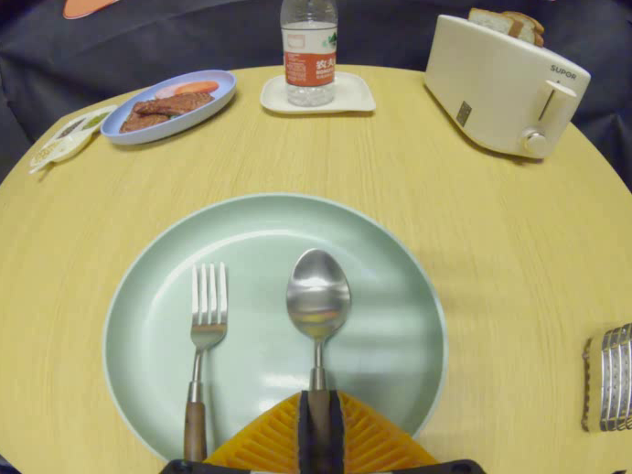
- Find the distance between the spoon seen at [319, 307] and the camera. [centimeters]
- Depth: 16.5 centimeters.
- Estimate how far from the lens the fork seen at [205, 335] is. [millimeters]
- Close to 162 millimeters.
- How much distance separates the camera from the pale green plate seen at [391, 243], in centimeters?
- Depth: 18.6 centimeters.
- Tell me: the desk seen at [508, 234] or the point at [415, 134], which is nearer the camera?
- The desk seen at [508, 234] is nearer.
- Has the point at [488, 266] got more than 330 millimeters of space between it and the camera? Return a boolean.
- False
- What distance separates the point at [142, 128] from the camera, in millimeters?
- Around 312 millimeters.
